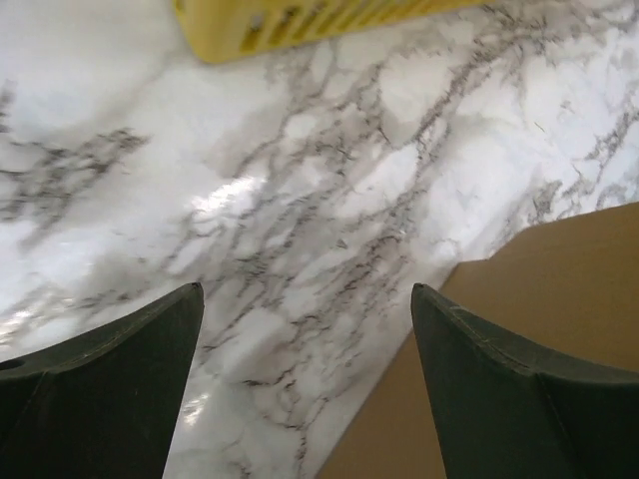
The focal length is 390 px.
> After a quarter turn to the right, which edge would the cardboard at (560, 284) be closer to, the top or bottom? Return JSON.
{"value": "bottom"}
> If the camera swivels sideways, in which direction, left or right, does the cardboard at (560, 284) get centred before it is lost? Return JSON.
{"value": "right"}
